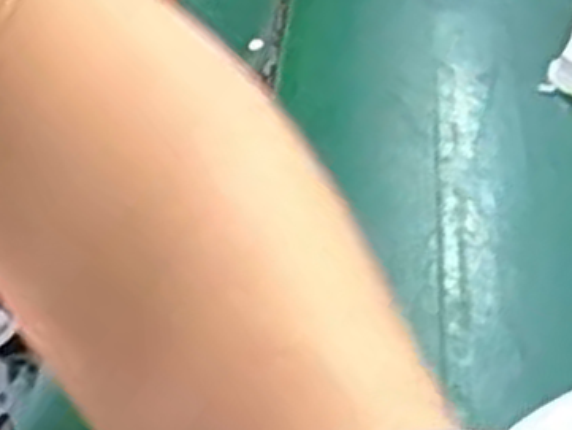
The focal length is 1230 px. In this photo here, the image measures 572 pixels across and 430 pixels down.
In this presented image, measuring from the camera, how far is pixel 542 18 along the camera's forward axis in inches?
23.05

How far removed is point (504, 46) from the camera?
1.916ft

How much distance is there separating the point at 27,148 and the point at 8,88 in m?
0.014

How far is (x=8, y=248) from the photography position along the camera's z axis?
25.1cm

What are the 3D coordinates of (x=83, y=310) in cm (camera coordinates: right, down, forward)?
(-3.9, 1.8, 23.7)

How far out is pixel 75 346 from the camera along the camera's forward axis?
24.3 cm

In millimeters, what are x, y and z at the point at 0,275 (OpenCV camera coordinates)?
(-60, 13, 260)

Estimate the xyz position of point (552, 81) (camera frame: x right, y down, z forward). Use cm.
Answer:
(11.6, -5.8, 54.0)

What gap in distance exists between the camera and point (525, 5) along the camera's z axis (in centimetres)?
61.5

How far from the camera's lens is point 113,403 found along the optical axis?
0.237m

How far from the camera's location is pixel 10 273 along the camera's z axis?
0.256m

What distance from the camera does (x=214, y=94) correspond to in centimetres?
25.0

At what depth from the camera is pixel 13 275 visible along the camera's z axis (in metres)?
0.255

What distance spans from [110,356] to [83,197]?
31mm
